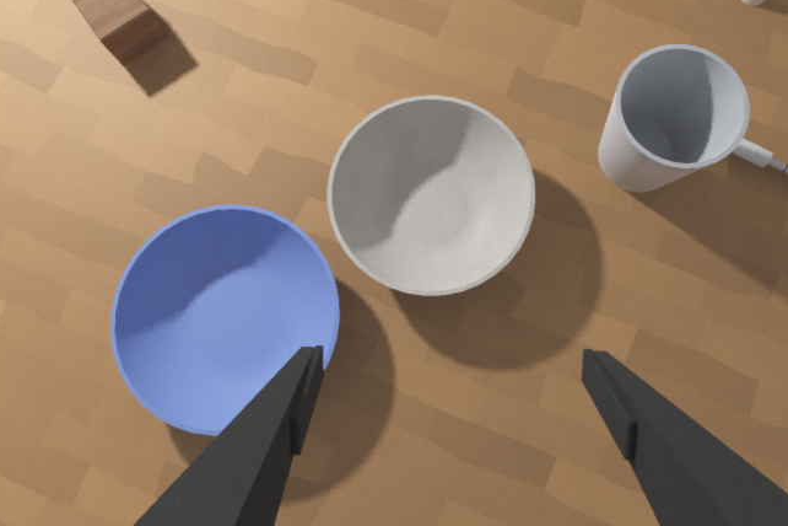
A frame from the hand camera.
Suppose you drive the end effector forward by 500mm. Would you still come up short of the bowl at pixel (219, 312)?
no
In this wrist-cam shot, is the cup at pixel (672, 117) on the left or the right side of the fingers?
right
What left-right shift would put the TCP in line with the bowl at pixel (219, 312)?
left 145mm
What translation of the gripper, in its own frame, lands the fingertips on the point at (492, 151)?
right 46mm, up 15mm, forward 333mm
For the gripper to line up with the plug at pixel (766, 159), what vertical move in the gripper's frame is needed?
up 9mm
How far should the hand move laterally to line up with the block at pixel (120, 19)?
left 218mm
